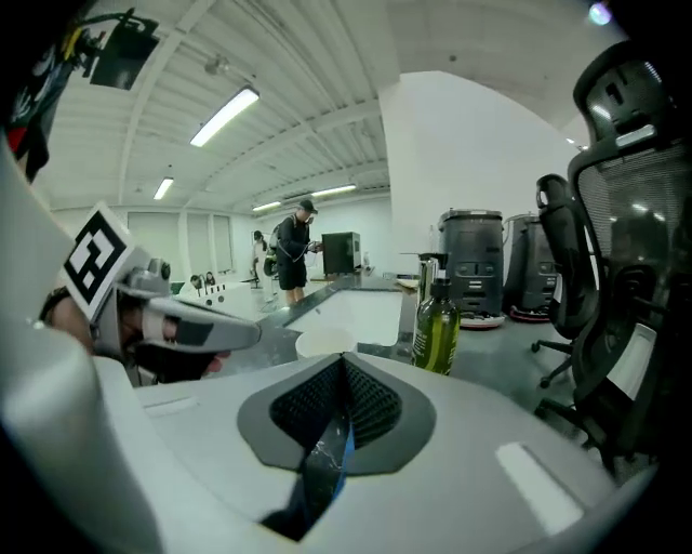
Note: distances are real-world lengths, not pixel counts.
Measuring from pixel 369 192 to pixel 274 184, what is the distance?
259.4cm

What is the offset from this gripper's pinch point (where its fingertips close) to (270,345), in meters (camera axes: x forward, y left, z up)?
(0.219, 0.160, -0.104)

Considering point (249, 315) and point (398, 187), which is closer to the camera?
point (398, 187)

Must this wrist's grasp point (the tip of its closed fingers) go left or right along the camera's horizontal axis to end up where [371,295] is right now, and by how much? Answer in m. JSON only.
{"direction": "right", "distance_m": 0.120}

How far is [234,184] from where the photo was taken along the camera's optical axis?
10.460 feet

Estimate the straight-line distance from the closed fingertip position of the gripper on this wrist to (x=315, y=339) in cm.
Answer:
12.2

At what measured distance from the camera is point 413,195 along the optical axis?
1.231 meters

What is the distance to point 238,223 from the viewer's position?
455.1 centimetres

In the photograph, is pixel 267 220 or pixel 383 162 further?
pixel 267 220

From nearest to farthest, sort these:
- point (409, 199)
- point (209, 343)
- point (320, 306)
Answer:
point (209, 343) < point (320, 306) < point (409, 199)

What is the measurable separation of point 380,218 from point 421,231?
3.349 metres

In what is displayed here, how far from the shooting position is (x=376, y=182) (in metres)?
4.014

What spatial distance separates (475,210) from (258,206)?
514.8 cm

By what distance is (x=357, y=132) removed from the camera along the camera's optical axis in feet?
6.866

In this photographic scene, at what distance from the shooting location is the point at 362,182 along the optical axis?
3.959 m

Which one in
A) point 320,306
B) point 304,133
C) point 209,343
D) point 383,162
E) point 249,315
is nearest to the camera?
point 209,343

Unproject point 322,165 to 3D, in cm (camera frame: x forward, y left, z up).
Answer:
(312.0, 50.7, 238.1)

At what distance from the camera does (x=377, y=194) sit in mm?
4282

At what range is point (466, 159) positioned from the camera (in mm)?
1258

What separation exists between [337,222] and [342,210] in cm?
37.3

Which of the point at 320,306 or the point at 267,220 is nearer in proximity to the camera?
the point at 320,306

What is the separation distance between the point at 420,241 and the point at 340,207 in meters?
3.775

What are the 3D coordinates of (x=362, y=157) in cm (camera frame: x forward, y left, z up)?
(289.4, -33.7, 239.6)

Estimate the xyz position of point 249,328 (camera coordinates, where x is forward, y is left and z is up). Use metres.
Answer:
(0.137, 0.092, -0.051)

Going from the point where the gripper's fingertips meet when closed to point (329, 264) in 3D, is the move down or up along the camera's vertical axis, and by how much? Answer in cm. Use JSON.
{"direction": "up", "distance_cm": 17.3}

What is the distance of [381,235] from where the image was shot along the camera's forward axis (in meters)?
4.416

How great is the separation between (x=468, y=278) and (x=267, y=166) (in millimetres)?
3853
